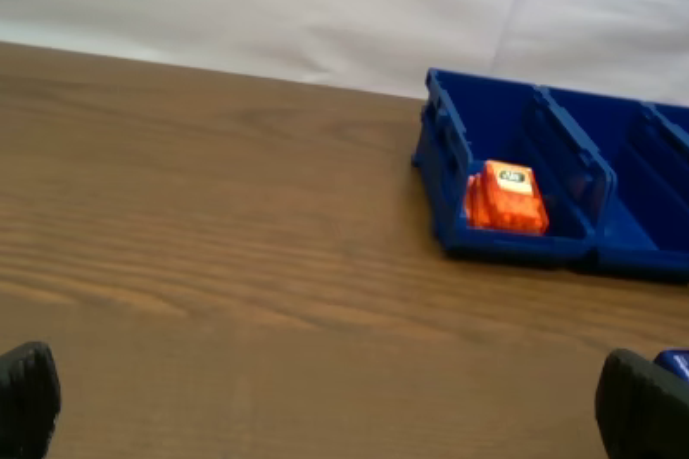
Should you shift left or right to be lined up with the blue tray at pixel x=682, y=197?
right
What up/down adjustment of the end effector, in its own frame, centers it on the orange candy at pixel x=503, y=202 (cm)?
down: 11
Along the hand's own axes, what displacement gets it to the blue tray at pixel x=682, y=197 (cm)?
right: 26, down: 13 and forward: 32
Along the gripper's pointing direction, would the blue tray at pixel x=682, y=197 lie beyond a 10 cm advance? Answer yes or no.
yes
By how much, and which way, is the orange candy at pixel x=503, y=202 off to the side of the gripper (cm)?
right: 11
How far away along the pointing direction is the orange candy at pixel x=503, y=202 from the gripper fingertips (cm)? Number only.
27
